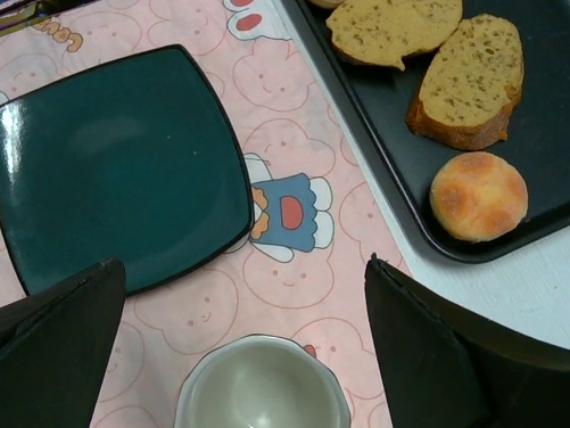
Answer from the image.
Prompt: For grasp planning: is the width of the toast slice less than 5.4 in?
Response: yes

Prompt: The toast slice doesn't move. Which direction in the frame, up or down, does the cup have to travel to reach it?
Response: up

Prompt: The cup is the target. Which way does the toast slice have to move in the image to reach it, right or left?
Response: left

